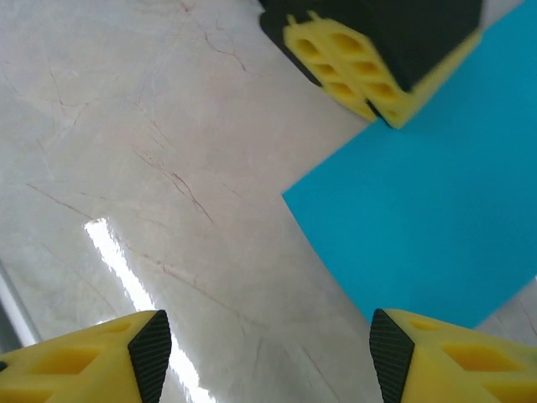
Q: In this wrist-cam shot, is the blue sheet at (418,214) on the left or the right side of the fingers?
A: Right.
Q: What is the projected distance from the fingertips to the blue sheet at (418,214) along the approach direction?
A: 5.7 cm.
